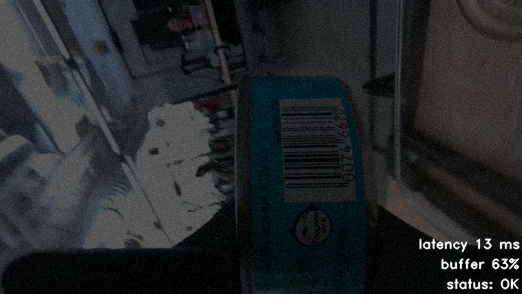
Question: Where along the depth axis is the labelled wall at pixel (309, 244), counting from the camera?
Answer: 0.06 metres

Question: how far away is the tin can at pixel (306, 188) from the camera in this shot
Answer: 0.07 metres

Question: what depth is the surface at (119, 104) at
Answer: 3.21 metres

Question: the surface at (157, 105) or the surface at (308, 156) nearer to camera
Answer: The surface at (308, 156)

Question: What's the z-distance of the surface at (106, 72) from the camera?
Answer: 3.07 metres

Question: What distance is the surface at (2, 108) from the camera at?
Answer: 2.46 metres

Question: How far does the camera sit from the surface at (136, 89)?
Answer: 3.17 metres

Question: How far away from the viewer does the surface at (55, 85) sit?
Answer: 2.90 metres

